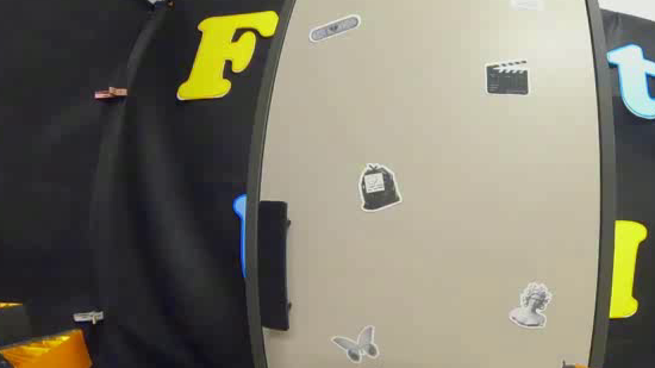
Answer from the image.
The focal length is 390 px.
Q1. In this picture, how far from the camera is point (x=513, y=197)?
A) 34.1 centimetres
B) 102.2 centimetres
C) 59.0 centimetres
A1. A) 34.1 centimetres

Q2. Would you say point (x=649, y=322) lies more than 46 centimetres from where the camera is?
A) Yes
B) No
A2. A) Yes

Q3. How much depth separates point (x=274, y=319) from point (x=174, y=195)?
A) 63.3 centimetres
B) 39.6 centimetres
C) 101.2 centimetres
A3. A) 63.3 centimetres

Q4. How far away from the viewer does point (x=630, y=232) sit?
A) 89.1 centimetres
B) 49.0 centimetres
A4. A) 89.1 centimetres

Q5. Compute the depth of point (x=587, y=154) in camera coordinates.
A) 31.8 centimetres
B) 109.6 centimetres
C) 59.0 centimetres
A5. A) 31.8 centimetres

Q6. What's the spatial distance between point (x=513, y=197) and point (x=274, y=319)?
A) 30.2 centimetres
B) 65.7 centimetres
A6. A) 30.2 centimetres

Q7. Point (x=581, y=185) — depth?
A) 59.4 centimetres
B) 31.7 centimetres
C) 16.9 centimetres
D) 111.3 centimetres
A7. B) 31.7 centimetres

Q8. How far would I have to move to get from point (x=174, y=195) to point (x=630, y=232) in a straight line?
A) 40.7 centimetres
B) 138.9 centimetres
C) 75.2 centimetres
A8. B) 138.9 centimetres

